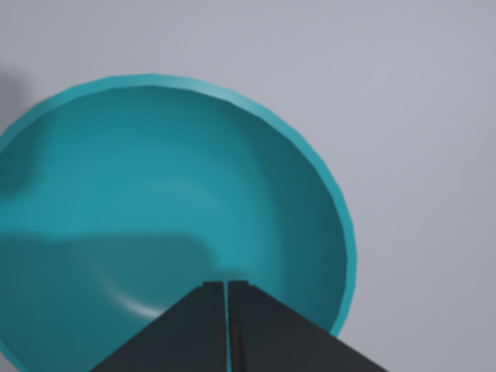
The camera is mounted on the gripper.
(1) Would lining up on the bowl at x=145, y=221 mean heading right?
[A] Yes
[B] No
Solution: [B]
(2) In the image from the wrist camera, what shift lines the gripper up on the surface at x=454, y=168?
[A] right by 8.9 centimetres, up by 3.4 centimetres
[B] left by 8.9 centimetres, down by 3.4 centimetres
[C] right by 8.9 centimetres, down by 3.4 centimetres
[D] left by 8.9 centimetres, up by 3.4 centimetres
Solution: [A]
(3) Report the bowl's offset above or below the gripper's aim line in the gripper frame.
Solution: Up by 1.3 centimetres
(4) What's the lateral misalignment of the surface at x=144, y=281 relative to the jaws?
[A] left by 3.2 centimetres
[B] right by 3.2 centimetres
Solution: [A]
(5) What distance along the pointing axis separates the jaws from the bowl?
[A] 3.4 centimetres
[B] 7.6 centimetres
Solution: [A]
